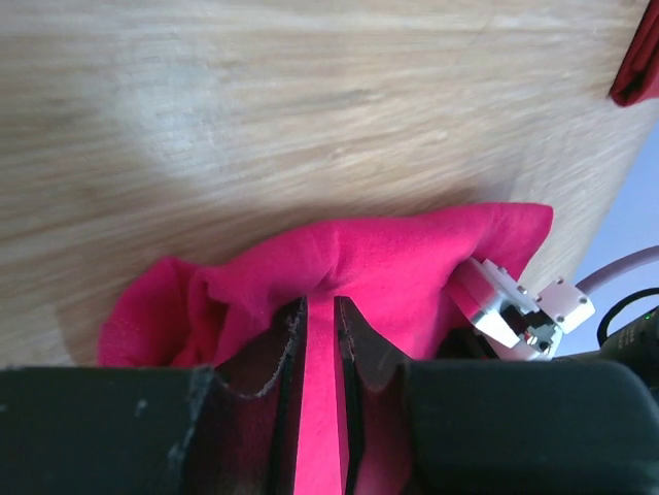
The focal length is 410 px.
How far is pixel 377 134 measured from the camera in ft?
0.479

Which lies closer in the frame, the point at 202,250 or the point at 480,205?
the point at 202,250

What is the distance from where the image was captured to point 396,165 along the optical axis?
163 mm

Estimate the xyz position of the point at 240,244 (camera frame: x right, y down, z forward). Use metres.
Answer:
(-0.028, -0.002, 0.127)

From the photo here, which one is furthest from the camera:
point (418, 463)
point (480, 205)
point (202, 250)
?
point (480, 205)

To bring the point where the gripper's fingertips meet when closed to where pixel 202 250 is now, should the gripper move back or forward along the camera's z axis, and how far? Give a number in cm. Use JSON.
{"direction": "back", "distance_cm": 3.2}

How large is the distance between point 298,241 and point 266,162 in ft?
0.090

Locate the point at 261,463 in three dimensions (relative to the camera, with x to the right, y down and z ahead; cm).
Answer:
(-1.0, 3.1, 5.7)

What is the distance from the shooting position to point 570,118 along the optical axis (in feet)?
0.902

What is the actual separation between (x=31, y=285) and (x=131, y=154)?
0.121 feet

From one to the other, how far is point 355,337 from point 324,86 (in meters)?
0.073

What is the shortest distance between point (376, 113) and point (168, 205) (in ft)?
0.253

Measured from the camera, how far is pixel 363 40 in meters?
0.121

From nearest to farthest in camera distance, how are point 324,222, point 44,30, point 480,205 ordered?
point 44,30
point 324,222
point 480,205

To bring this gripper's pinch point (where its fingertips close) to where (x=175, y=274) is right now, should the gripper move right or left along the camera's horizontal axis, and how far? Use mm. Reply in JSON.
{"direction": "left", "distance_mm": 39}

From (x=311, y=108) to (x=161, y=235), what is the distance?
0.056 metres

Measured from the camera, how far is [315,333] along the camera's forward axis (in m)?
0.163

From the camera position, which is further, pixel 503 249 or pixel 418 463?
pixel 503 249

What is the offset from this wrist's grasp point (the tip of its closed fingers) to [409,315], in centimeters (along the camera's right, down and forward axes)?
(4.4, 1.5, 5.9)

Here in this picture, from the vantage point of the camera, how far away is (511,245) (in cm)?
22.2

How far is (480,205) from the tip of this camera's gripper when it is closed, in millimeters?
102

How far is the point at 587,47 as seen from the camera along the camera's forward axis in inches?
9.34

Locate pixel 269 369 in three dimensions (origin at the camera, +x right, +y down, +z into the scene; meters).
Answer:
(-0.012, 0.023, 0.077)

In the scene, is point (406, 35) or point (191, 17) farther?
point (406, 35)

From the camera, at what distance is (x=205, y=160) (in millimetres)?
104

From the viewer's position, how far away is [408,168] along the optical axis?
6.70 inches
